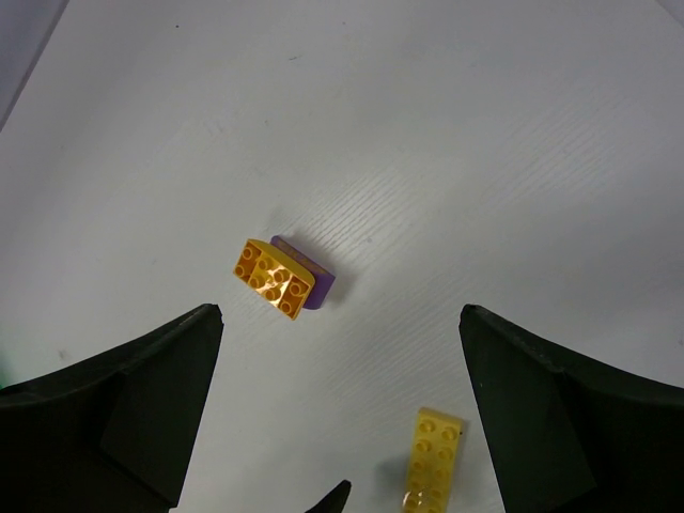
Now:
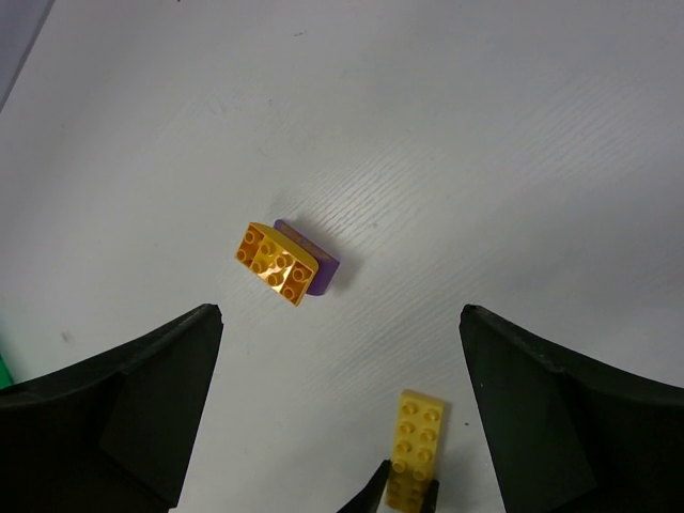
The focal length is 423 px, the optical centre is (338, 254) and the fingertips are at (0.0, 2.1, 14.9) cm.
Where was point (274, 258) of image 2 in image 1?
[271, 273]
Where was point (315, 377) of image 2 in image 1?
[313, 390]
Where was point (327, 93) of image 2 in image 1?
[321, 113]
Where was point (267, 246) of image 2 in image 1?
[265, 261]
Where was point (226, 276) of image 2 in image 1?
[224, 291]
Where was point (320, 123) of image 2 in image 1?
[314, 142]
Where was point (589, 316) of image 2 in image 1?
[581, 325]
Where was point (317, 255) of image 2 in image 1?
[314, 270]
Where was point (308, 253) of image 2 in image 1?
[304, 268]
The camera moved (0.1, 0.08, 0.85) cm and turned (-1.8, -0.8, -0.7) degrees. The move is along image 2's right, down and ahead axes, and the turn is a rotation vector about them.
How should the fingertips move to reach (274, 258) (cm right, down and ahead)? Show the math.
In image 1: (271, 273)
Lens distortion: small
Corrected for the turn = (271, 273) rotated by (1.8, 0.8, 0.7) degrees = (277, 259)
Shift in x = 277 - 274 = 3 px, too small to triangulate
Depth ≈ 30.0 cm
Right of the camera = (x - centre x) × depth / focal length = (274 - 338) × 30.0 / 423 = -4.5 cm
Down from the camera = (y - centre y) × depth / focal length = (258 - 254) × 30.0 / 423 = 0.3 cm
From the fingertips = (right, down, depth) - fingertips = (-4.5, 0.3, 30.0) - (0.0, 2.1, 14.9) = (-4.5, -1.8, 15.1) cm
Between the fingers? no
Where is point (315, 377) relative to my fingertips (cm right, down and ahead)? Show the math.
In image 1: (313, 390)
Lens distortion: small
Corrected for the turn = (313, 390) rotated by (1.8, 0.8, 0.7) degrees = (318, 375)
Shift in x = 318 - 315 = 3 px, too small to triangulate
Depth ≈ 34.5 cm
Right of the camera = (x - centre x) × depth / focal length = (315 - 338) × 34.5 / 423 = -1.9 cm
Down from the camera = (y - centre y) × depth / focal length = (377 - 254) × 34.5 / 423 = 10.0 cm
From the fingertips = (right, down, depth) - fingertips = (-1.9, 10.0, 34.5) - (0.0, 2.1, 14.9) = (-1.9, 7.9, 19.6) cm
Between the fingers? no
